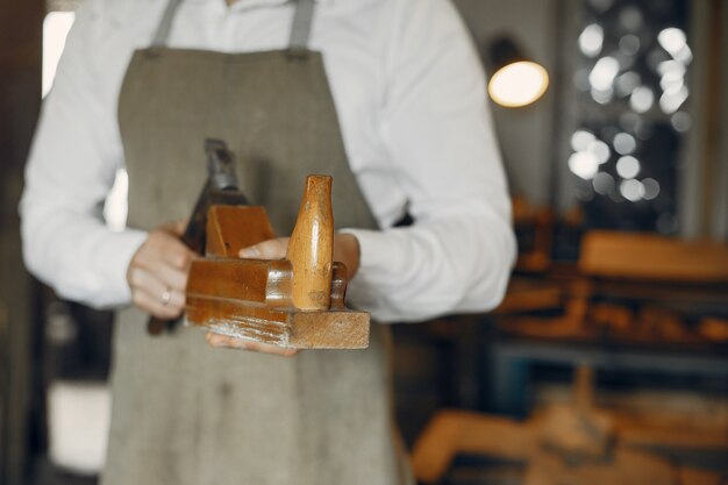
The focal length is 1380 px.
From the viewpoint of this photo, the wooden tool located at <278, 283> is 1.1 m away.
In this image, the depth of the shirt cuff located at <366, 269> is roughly 1.4 m.
